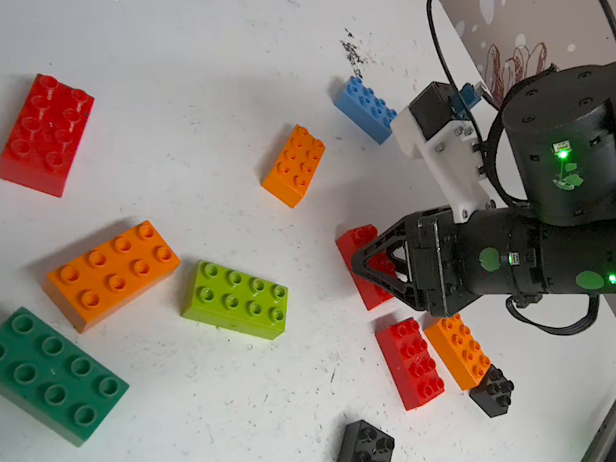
The orange brick seen at x=101, y=281 has a width of 33mm.
In this image, the depth of the dark green brick seen at x=27, y=362 is roughly 220mm.
Comparing how far the small black square brick seen at x=365, y=449 and the orange brick seen at x=101, y=281 are from the camera, the farther is the small black square brick.
